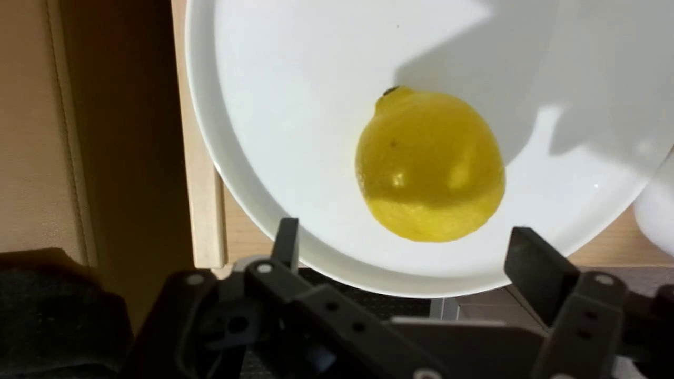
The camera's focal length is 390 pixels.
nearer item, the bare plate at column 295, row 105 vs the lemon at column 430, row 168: The lemon
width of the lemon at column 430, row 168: 6 cm
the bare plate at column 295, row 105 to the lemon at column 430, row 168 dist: 8 cm
